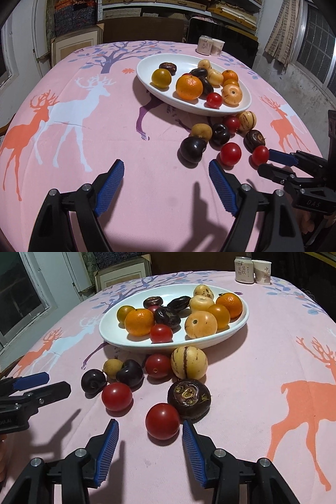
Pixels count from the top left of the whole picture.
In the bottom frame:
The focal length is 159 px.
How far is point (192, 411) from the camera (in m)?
0.13
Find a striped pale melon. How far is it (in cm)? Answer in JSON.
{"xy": [189, 362], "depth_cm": 14.6}
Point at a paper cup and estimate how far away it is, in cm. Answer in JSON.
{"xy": [262, 272], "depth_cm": 31.6}
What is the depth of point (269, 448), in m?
0.10
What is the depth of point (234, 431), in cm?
12.1
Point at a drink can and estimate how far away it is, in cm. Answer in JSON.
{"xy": [244, 270], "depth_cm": 33.7}
